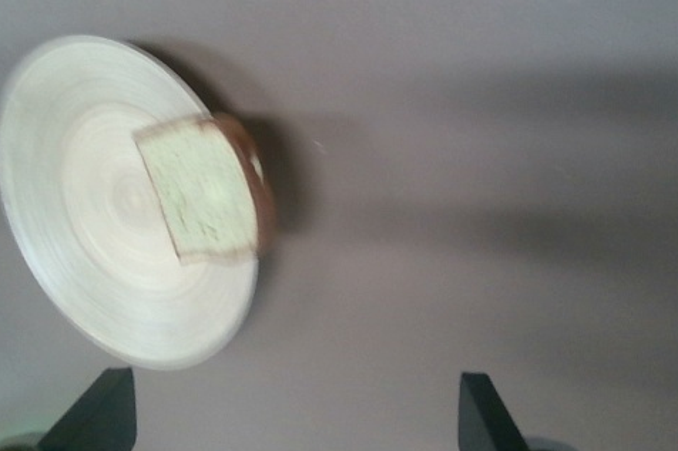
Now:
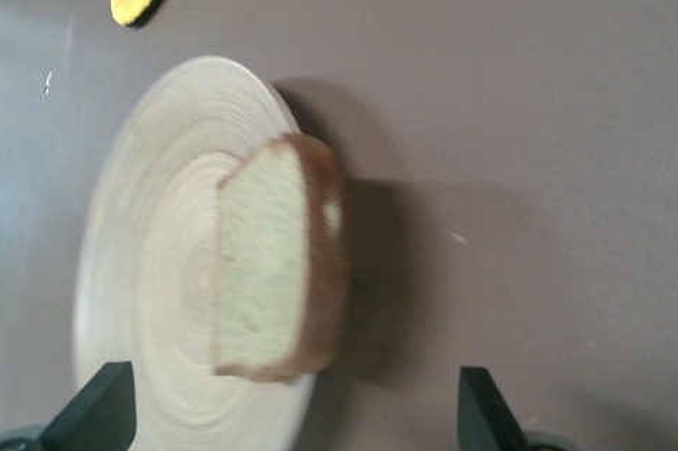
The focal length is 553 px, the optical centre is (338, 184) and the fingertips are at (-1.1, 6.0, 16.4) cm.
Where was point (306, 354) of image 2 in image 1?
[259, 239]
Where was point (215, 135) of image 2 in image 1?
[107, 91]
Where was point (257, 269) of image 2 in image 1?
[203, 196]
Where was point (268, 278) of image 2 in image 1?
[216, 201]
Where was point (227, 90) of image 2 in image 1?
[112, 60]
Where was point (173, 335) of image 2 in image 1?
[120, 239]
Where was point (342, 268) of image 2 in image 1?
[267, 189]
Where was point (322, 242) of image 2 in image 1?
[254, 180]
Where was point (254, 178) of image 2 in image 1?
[181, 141]
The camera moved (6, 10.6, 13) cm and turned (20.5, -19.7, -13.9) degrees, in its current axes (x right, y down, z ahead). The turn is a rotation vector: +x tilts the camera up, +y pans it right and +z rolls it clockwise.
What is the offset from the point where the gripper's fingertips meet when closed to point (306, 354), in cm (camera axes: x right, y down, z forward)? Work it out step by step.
Match in image 1: (259, 239)
Lens distortion: small
Without the rotation = (259, 239) rotated by (-20.5, 19.7, 13.9) degrees = (414, 458)
Shift in x = 414 - 306 = 108 px
Pixels from centre = 414 - 338 = 76 px
Depth = (focal length * move right - pixels from centre * move ahead) / shift = (553 * 6 - 76 * 13) / 108 = (3318 - 988) / 108 = 2330 / 108 = 21.6 cm
Right of the camera = (x - centre x) * depth / focal length = (306 - 338) * 21.6 / 553 = -1.2 cm
Down from the camera = (y - centre y) * depth / focal length = (354 - 184) * 21.6 / 553 = 6.6 cm
From the fingertips = (right, down, depth) - fingertips = (-1.2, 6.6, 21.6) - (-1.1, 6.0, 16.4) = (-0.1, 0.6, 5.2) cm
Between the fingers? no
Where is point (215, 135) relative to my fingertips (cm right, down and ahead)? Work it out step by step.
Match in image 1: (107, 91)
Lens distortion: small
Without the rotation = (107, 91) rotated by (-20.5, 19.7, 13.9) degrees = (313, 264)
Shift in y = 264 - 135 = 129 px
Pixels from centre = 264 - 184 = 80 px
Depth = (focal length * move down - pixels from centre * move ahead) / shift = (553 * 10.6 - 80 * 13) / 129 = (5861.8 - 1040) / 129 = 4821.8 / 129 = 37.4 cm
Right of the camera = (x - centre x) * depth / focal length = (215 - 338) * 37.4 / 553 = -8.3 cm
Down from the camera = (y - centre y) * depth / focal length = (135 - 184) * 37.4 / 553 = -3.3 cm
From the fingertips = (right, down, depth) - fingertips = (-8.3, -3.3, 37.4) - (-1.1, 6.0, 16.4) = (-7.2, -9.3, 21.0) cm
Between the fingers? no
